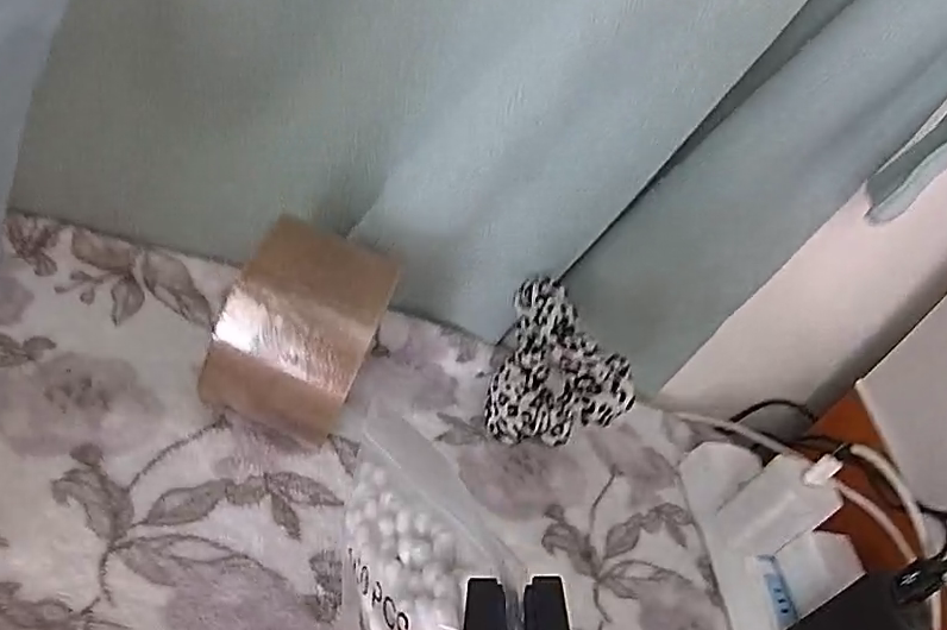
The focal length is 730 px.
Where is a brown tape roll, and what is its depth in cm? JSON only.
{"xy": [303, 309], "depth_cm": 25.6}
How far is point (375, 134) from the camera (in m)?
0.293
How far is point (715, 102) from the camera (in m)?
0.266
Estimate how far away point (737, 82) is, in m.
0.274
